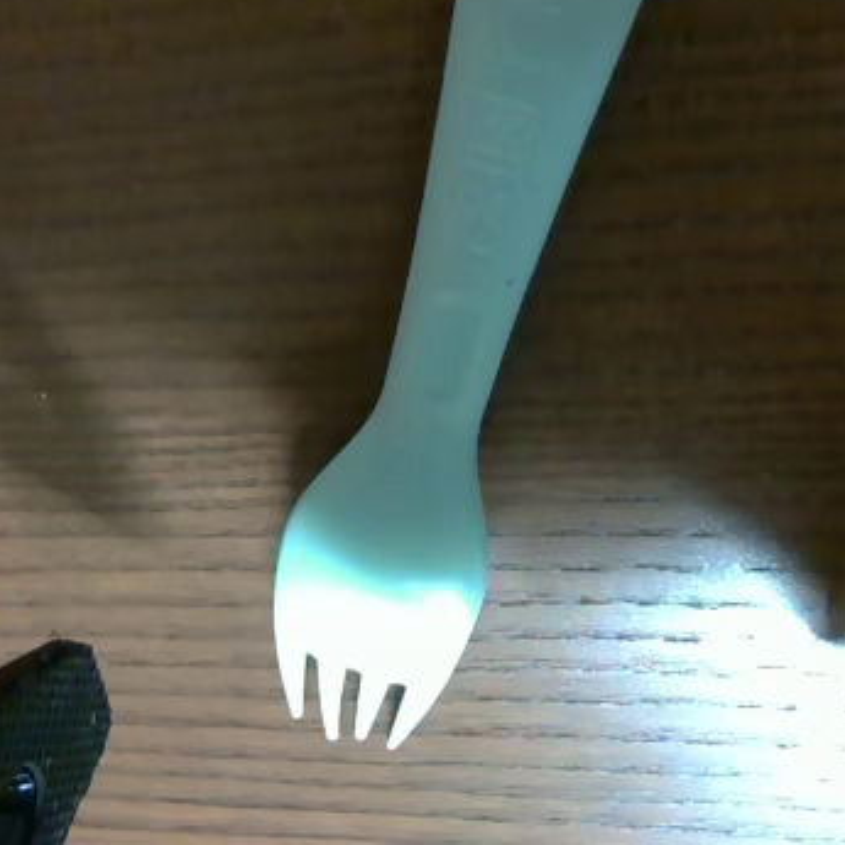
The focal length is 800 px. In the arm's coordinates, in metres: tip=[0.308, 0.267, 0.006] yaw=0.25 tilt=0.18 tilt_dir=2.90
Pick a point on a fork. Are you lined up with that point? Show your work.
Fork: at (383, 554)
Where the gripper would land: (467, 660)
Error right in the image ≈ -0.010 m
Error up in the image ≈ 0.015 m
Image right, in the arm's axes = (cos(yaw), sin(yaw)) = (cos(0.25), sin(0.25)) = (0.969, 0.247)
Image up, in the arm's axes = (-sin(yaw), cos(yaw)) = (-0.247, 0.969)
Move = error right × image right + error up × image up = -0.010 × (0.969, 0.247) + 0.015 × (-0.247, 0.969) = (-0.013, 0.012) m
Goal = tip + move = (0.308, 0.267) + (-0.013, 0.012) = (0.295, 0.279) m
Length of the move = √((-0.013)² + 0.012²) = 0.018 m
Lined up (within 0.02 m)? 0.018 < 0.02, so yes
